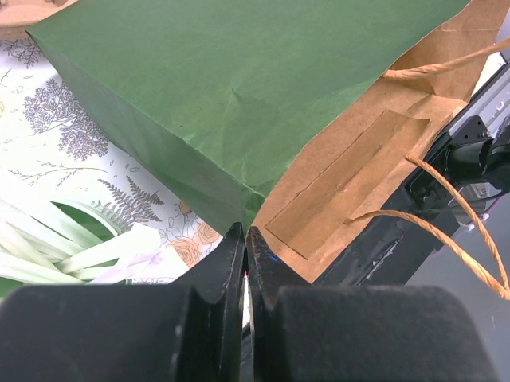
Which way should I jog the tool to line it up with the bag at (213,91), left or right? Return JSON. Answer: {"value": "left"}
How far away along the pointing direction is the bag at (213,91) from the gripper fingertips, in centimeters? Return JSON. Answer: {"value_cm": 4.5}
